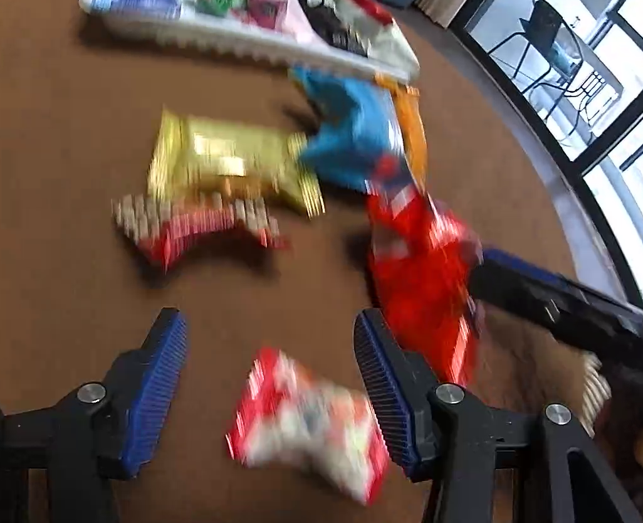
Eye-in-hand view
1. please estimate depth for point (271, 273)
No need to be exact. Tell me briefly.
The camera depth at point (271, 273) is 19 cm.
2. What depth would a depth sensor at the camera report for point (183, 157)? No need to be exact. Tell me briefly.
From the lens, point (183, 157) is about 18 cm away.
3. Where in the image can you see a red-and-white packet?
(313, 426)
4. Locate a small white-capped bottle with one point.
The camera can't see the small white-capped bottle from here.
